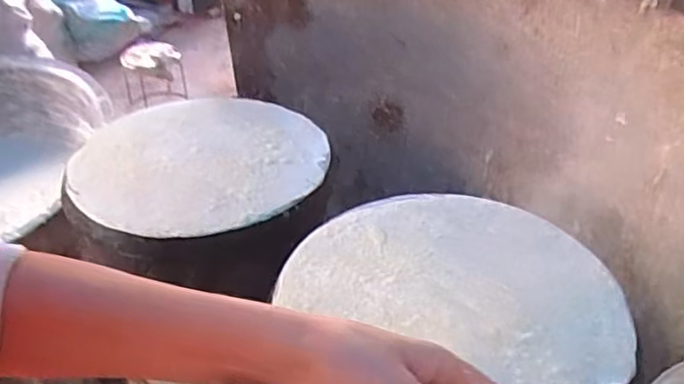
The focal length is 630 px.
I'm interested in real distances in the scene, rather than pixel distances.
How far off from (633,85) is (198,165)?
0.722 metres

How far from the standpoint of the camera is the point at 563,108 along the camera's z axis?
1188mm

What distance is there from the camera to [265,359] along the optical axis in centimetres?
34.5

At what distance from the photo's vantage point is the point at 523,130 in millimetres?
1284

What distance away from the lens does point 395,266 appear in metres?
0.716

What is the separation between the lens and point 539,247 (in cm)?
73.3

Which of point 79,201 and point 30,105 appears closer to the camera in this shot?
point 79,201

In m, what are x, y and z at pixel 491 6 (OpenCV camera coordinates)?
(0.286, -0.355, 1.208)

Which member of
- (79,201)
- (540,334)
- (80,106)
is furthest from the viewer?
(80,106)

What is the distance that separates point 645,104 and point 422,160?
52.6 cm

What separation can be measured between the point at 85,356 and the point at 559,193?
1082mm

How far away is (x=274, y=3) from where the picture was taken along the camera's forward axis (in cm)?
121.6

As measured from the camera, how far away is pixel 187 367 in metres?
0.358

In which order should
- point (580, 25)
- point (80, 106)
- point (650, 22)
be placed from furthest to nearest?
point (80, 106) → point (580, 25) → point (650, 22)

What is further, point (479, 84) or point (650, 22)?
point (479, 84)

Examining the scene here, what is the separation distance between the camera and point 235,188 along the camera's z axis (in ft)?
2.796

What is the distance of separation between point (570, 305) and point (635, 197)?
54.4 centimetres

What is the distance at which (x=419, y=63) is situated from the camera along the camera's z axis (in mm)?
1347

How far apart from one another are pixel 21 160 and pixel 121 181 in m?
0.628

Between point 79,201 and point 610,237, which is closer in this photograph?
point 79,201

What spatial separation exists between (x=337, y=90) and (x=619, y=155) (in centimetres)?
60.7

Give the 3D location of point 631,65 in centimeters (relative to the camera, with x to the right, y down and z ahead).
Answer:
(47.7, -20.9, 104.2)

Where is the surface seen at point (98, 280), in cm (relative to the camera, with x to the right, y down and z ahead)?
(-13.9, 5.1, 36.1)
